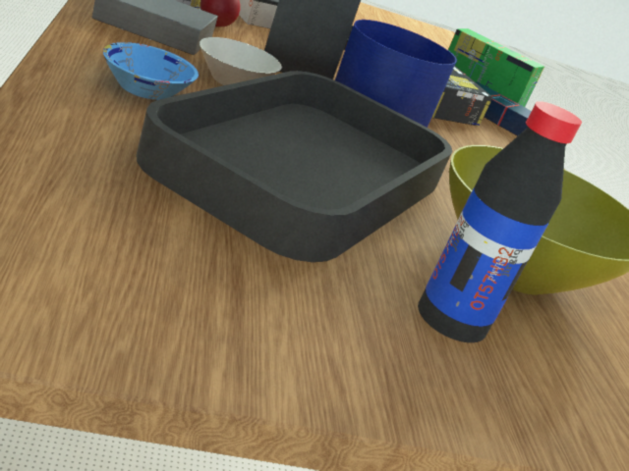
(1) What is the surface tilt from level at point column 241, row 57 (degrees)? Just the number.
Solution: 54
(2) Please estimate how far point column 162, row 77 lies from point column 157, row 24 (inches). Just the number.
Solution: 5
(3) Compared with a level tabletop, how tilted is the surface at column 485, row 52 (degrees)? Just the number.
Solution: 90
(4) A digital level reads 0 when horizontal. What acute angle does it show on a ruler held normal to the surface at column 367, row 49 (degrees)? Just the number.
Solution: 0
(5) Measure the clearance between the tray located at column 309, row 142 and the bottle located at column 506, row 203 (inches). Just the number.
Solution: 3
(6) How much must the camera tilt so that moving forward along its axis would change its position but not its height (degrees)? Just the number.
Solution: 28
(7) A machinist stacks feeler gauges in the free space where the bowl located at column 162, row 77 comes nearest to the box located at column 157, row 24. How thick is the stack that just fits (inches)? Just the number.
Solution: 4
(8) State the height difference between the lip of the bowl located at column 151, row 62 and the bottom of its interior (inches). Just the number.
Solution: 1
